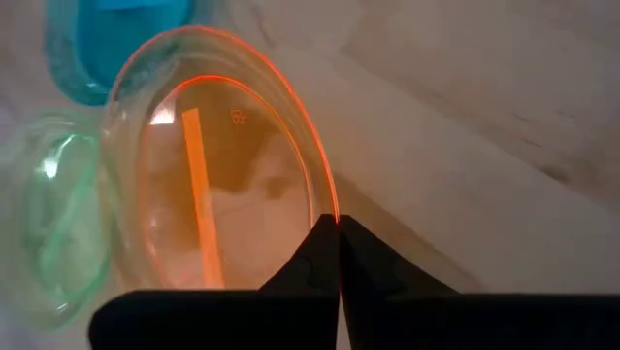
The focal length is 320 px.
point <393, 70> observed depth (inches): 5.8
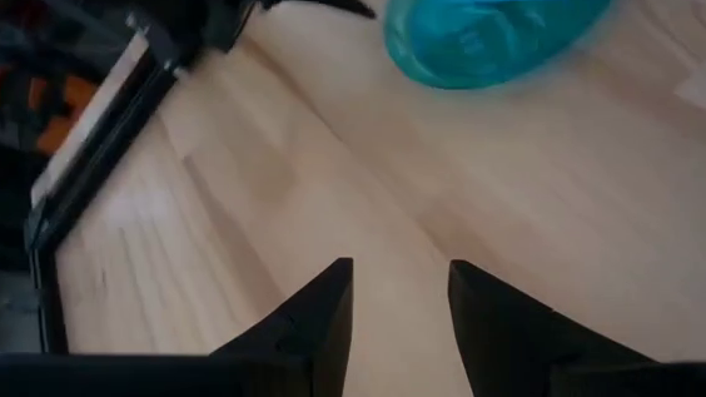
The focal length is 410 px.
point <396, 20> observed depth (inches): 12.5
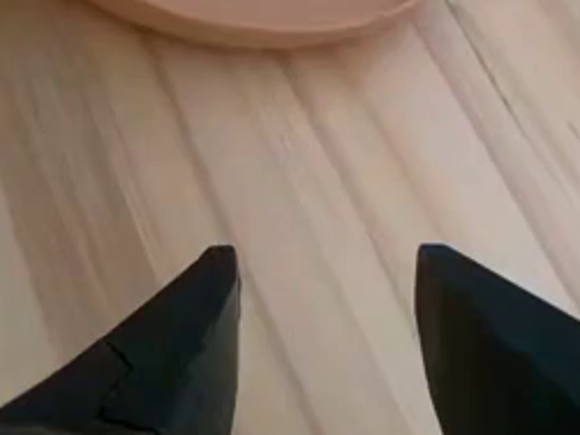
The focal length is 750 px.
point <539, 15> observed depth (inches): 11.1
